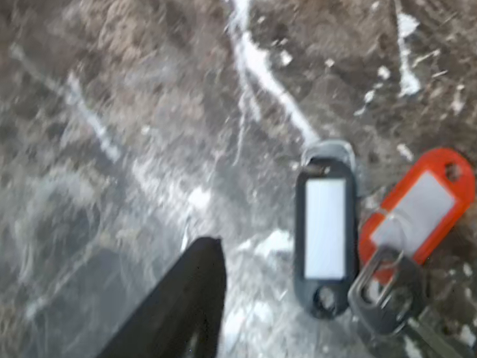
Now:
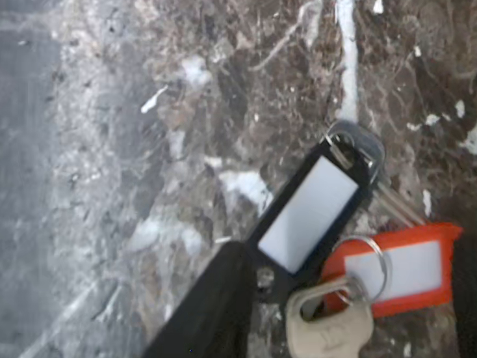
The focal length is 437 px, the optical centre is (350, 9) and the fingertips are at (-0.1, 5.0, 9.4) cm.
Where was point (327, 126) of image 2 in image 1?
[303, 159]
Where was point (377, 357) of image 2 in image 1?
[448, 293]
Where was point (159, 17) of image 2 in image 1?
[160, 183]
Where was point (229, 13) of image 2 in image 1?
[198, 144]
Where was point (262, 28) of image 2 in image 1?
[224, 135]
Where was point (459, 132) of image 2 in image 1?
[393, 88]
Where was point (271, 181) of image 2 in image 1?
[289, 227]
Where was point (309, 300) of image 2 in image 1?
[363, 287]
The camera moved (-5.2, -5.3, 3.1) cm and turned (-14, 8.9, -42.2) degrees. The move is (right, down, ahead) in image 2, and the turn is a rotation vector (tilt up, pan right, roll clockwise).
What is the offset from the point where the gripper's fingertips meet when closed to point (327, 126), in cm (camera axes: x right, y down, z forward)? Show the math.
Same point in image 1: (303, 159)
Lens distortion: small
Corrected for the turn = (303, 159) rotated by (14, -8.9, 42.2) degrees = (189, -34)
Parallax in y = -34 − 126 = -160 px
Pixels from centre = -34 − 9 = -43 px
Depth = (focal length × move down − pixels from centre × move ahead) / parallax = (437 × (-5.3) − (-43) × 3.1) / (-160) = (-2316.1 − (-133.3)) / (-160) = -2182.8 / (-160) = 13.6 cm
Right of the camera ≈ -0.7 cm
Down from the camera ≈ 3.4 cm
Offset = (right, down, depth) − fingertips = (-0.7, 3.4, 13.6) − (-0.1, 5.0, 9.4) = (-0.6, -1.6, 4.2) cm
Would the fingertips close on that exact spot? no
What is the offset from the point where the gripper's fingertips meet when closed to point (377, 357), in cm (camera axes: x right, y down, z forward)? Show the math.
Same point in image 1: (448, 293)
Lens distortion: small
Corrected for the turn = (448, 293) rotated by (14, -8.9, 42.2) degrees = (220, 140)
Parallax in y = 140 − 357 = -217 px
Pixels from centre = 140 − 9 = 131 px
Depth = (focal length × move down − pixels from centre × move ahead) / parallax = (437 × (-5.3) − 131 × 3.1) / (-217) = (-2316.1 − 406.1) / (-217) = -2722.2 / (-217) = 12.5 cm
Right of the camera ≈ 0.8 cm
Down from the camera ≈ 9.3 cm
Offset = (right, down, depth) − fingertips = (0.8, 9.3, 12.5) − (-0.1, 5.0, 9.4) = (0.9, 4.3, 3.1) cm
Would the fingertips close on that exact spot? no
